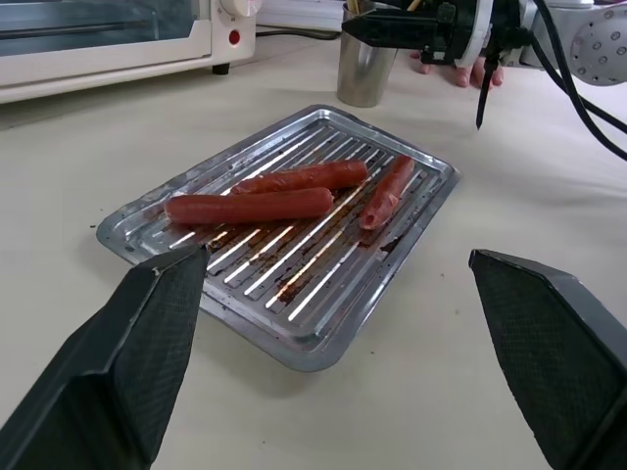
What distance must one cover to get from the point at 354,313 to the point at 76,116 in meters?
0.273

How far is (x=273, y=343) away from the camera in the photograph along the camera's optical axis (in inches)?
6.55

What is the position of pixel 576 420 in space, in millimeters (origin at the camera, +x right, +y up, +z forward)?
(44, -31, 63)

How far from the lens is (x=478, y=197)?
28.3 centimetres

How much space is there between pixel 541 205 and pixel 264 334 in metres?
0.236

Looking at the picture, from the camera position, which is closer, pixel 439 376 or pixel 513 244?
pixel 439 376

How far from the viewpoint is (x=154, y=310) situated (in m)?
0.069

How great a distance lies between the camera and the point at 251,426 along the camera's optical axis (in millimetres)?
143

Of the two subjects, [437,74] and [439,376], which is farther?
[437,74]

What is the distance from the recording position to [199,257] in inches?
3.79

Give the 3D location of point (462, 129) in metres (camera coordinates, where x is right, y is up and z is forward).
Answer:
(0.146, 0.103, 0.368)

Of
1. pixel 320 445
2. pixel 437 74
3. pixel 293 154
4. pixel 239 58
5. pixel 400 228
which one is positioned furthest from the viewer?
pixel 437 74

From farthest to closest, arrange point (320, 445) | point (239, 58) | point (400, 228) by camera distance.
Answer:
point (239, 58)
point (400, 228)
point (320, 445)

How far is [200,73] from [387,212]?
0.930 ft

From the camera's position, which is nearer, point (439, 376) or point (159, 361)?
point (159, 361)

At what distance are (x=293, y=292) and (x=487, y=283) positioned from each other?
11.2 centimetres

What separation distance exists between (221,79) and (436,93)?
242mm

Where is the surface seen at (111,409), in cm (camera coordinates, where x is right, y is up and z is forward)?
(-3.1, -2.7, 5.9)

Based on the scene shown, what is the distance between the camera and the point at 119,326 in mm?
62

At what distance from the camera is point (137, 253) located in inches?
7.73

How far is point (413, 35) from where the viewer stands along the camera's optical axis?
316 mm

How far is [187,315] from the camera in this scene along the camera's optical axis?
8.7 cm

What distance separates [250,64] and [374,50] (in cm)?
15.9
